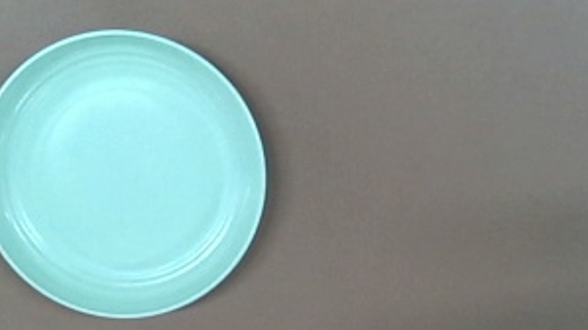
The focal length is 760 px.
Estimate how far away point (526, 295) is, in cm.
56.0
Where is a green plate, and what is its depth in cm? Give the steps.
Position in the image: (120, 171)
Endpoints: (120, 30), (120, 317)
Apparent size = 317 − 30 = 287 px
Physical size ≈ 19.9 cm
Depth = focal length × physical size ÷ apparent size = 760 × 19.9 ÷ 287 = 52.7 cm
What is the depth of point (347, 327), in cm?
56.5
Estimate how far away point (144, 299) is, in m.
0.547
